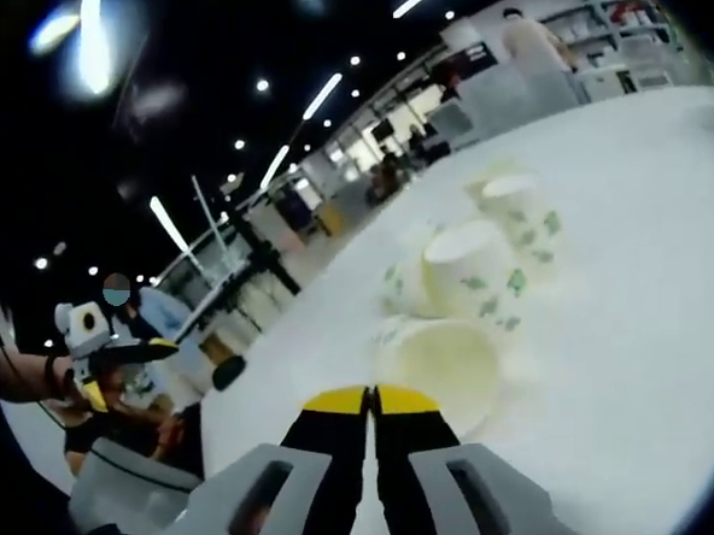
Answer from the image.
Q: Is pixel <358, 319> set back farther from the camera than pixel <511, 433>? (yes/no)
A: Yes
Q: Let me know the depth of pixel <544, 263>. A rough figure will do. Use a full sentence.
A: The depth of pixel <544, 263> is 16 cm.
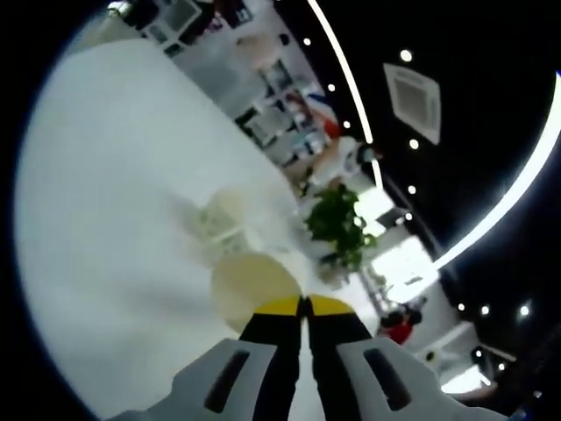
Q: Is pixel <443, 300> set back farther from the camera than pixel <374, 213>? (yes/no)
A: No
Q: Let me know the depth of pixel <455, 199>. A rough figure will do. Use a full sentence.
A: The depth of pixel <455, 199> is 283 cm.
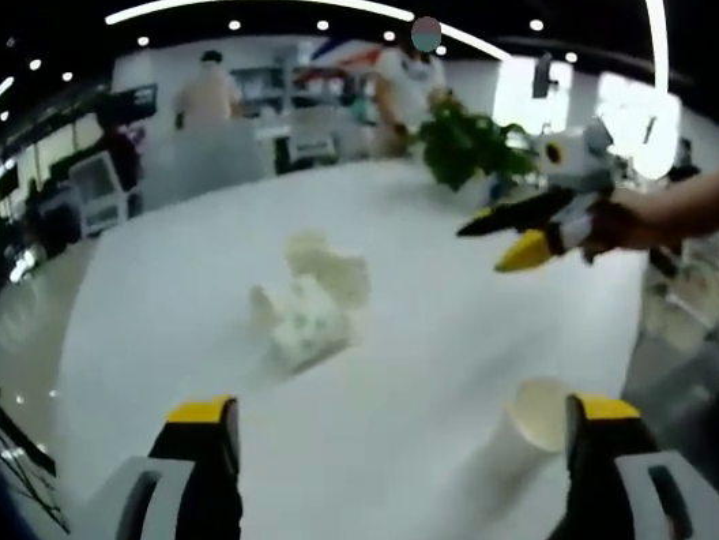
Q: Is pixel <416, 454> set back farther from the camera than pixel <286, 397>? (yes/no)
A: No
Q: Let me know the depth of pixel <204, 329>. A rough figure will do. Use a full sentence.
A: The depth of pixel <204, 329> is 38 cm.
